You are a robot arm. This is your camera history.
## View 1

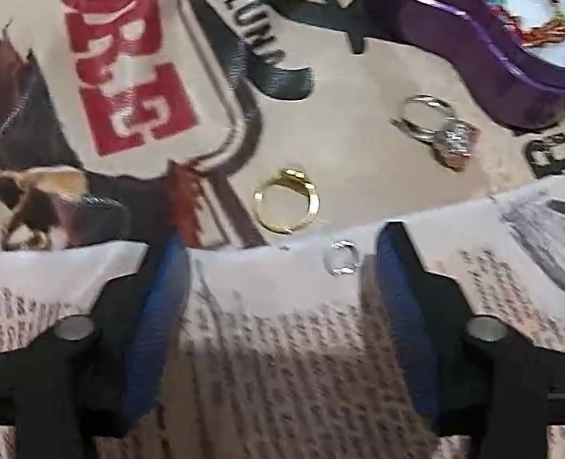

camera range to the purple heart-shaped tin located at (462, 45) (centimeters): 16
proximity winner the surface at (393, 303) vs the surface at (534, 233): surface at (393, 303)
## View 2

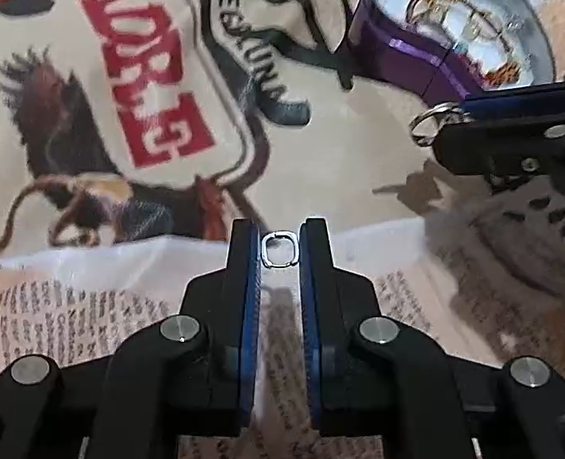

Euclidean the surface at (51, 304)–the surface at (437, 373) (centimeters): 12
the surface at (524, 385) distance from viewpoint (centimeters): 7
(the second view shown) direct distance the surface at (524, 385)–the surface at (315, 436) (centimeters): 8
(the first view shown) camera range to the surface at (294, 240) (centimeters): 15
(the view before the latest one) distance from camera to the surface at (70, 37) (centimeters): 14
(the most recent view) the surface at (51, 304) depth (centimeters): 14
